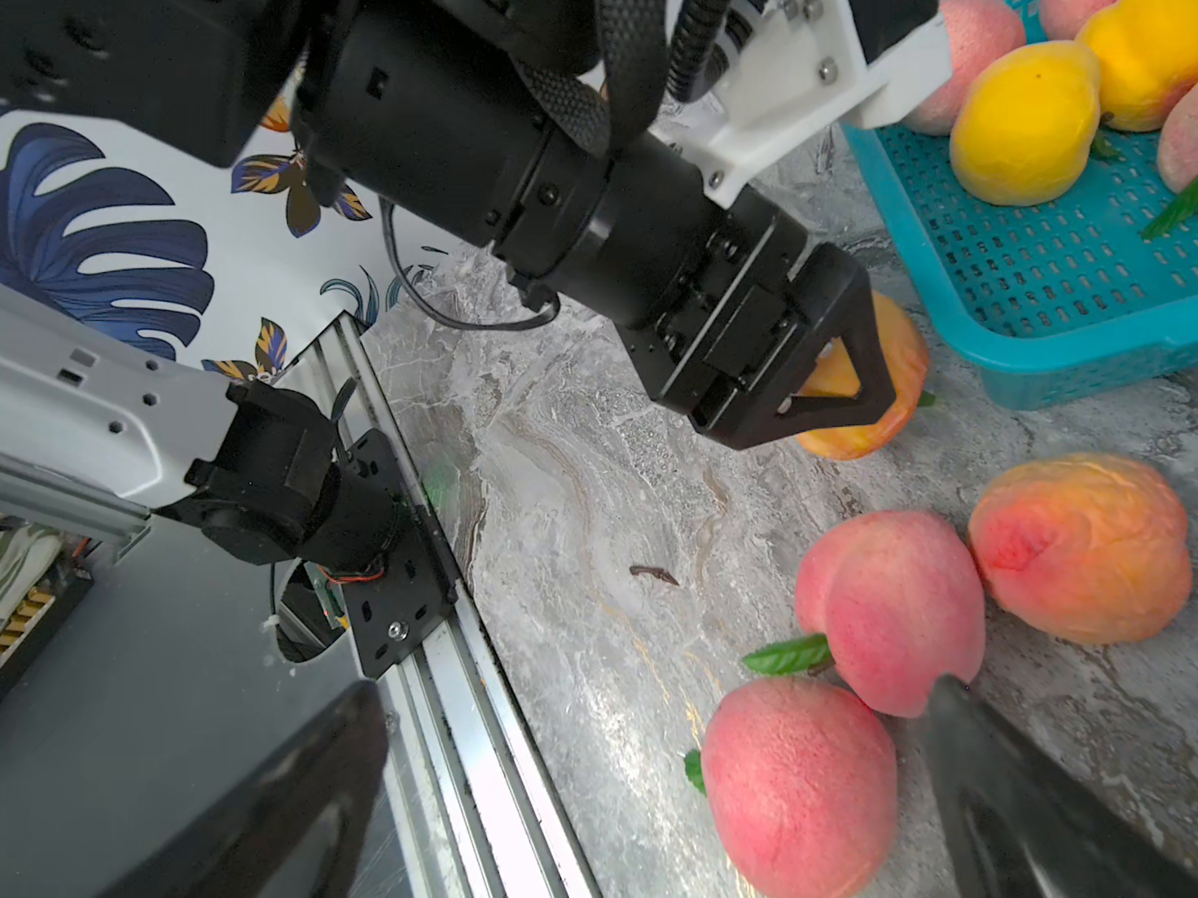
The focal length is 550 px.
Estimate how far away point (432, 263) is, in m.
0.654
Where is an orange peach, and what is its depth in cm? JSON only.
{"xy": [1077, 529], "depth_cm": 19.8}
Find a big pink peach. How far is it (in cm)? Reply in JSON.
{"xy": [888, 590], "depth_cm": 20.4}
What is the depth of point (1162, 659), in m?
0.223
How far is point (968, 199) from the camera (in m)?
0.364
